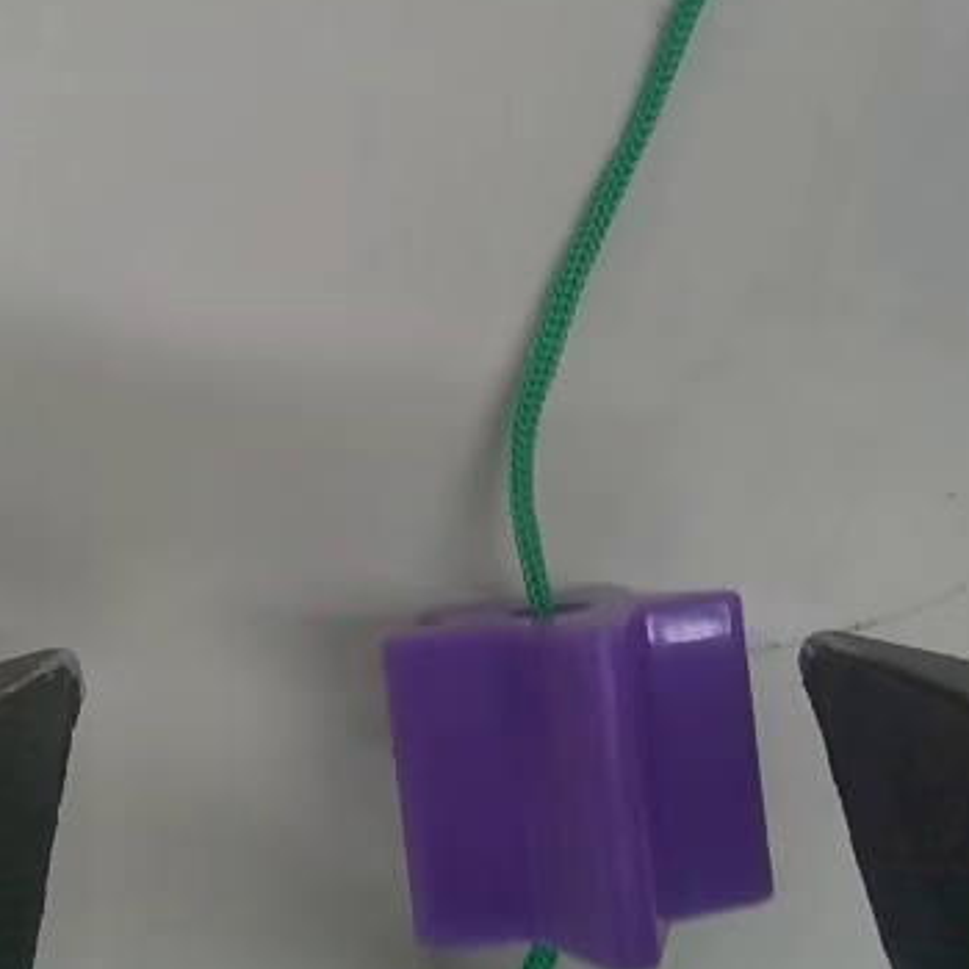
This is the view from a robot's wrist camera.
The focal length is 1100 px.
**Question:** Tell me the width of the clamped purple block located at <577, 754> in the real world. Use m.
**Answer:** 0.033 m.

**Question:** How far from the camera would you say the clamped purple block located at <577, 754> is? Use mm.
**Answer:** 92 mm.

